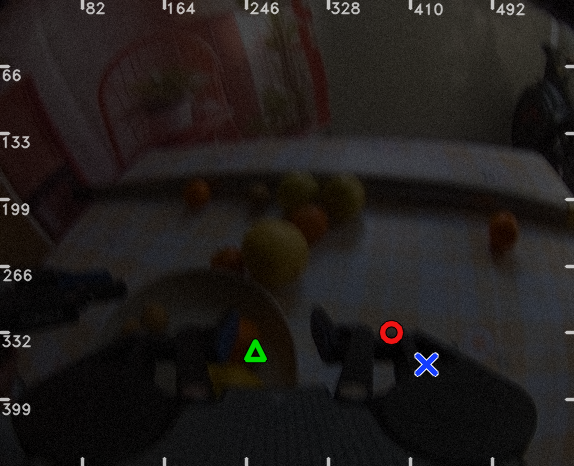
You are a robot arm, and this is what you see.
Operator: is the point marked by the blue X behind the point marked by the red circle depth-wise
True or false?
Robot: false
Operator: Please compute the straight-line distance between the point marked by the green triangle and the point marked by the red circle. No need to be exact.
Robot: about 10 centimetres
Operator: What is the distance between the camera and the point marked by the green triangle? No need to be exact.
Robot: about 19 centimetres
